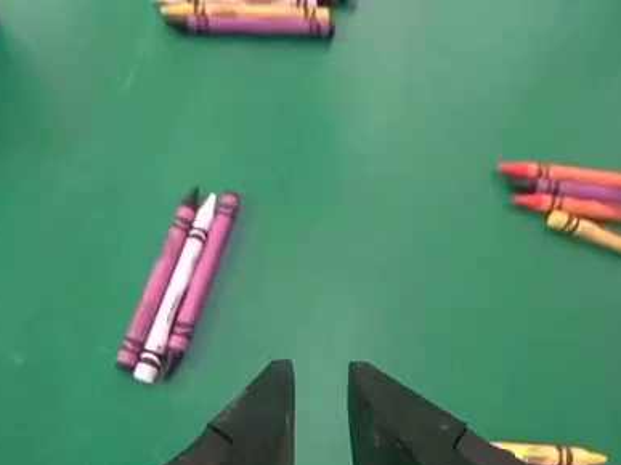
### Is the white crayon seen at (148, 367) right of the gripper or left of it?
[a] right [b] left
[b]

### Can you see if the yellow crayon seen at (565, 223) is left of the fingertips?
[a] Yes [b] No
[b]

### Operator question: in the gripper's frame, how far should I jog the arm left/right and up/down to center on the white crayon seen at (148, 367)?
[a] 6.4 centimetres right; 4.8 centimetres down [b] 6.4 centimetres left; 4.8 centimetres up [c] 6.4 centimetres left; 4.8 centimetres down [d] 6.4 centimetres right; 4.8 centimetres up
[c]

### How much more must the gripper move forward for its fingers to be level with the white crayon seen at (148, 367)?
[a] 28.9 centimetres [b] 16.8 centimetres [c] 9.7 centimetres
[c]

